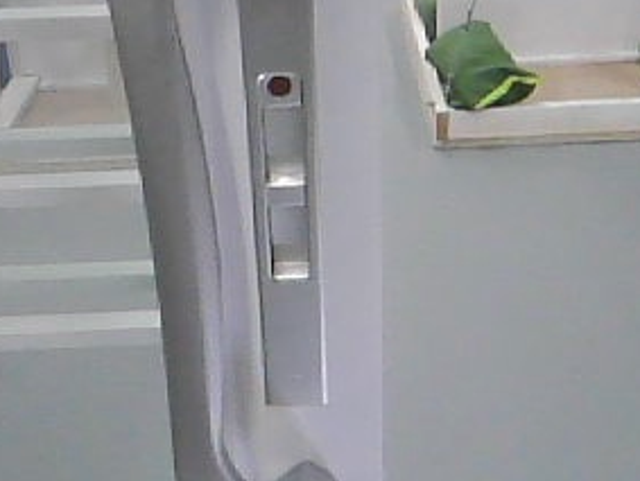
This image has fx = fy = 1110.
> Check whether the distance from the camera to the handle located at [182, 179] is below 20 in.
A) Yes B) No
A) Yes
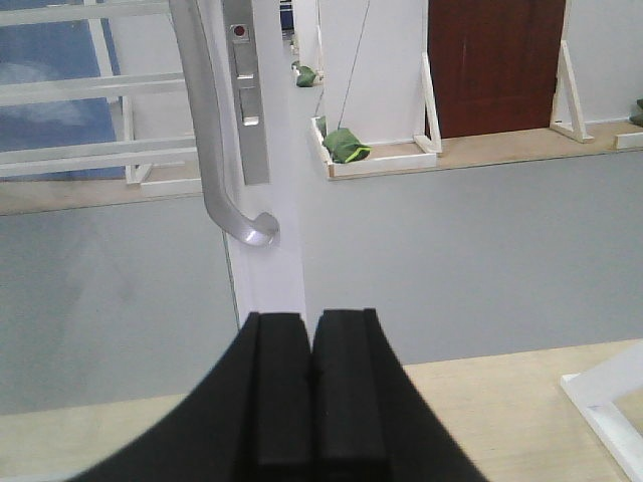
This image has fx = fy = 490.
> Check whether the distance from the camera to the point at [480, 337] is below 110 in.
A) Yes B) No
A) Yes
